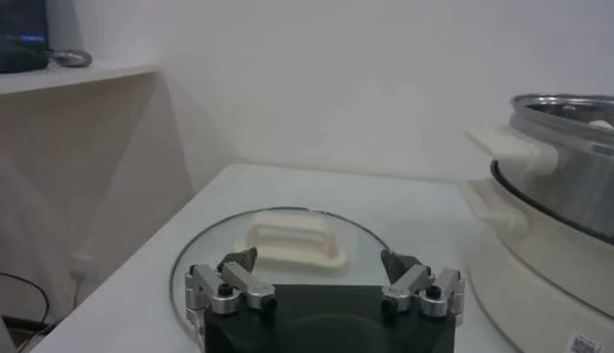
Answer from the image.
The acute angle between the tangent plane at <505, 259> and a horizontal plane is 88 deg.
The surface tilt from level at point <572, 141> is 90 deg.
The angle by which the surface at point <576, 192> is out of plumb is 0 deg.
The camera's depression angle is 26 deg.
